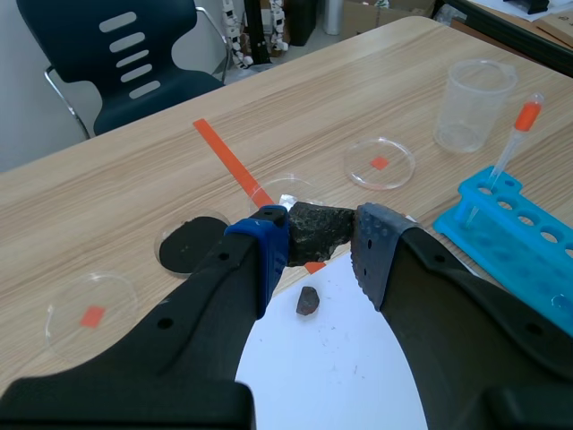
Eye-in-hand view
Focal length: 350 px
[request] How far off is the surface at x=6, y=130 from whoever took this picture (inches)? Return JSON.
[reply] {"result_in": 38.5}
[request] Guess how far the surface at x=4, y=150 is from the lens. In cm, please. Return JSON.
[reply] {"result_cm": 100.2}
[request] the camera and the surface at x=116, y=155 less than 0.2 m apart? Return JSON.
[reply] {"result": false}
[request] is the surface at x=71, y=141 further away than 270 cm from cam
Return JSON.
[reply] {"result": false}
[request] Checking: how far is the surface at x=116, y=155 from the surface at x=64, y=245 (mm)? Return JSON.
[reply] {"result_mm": 157}
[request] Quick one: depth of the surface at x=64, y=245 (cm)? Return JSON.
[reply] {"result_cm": 41.1}
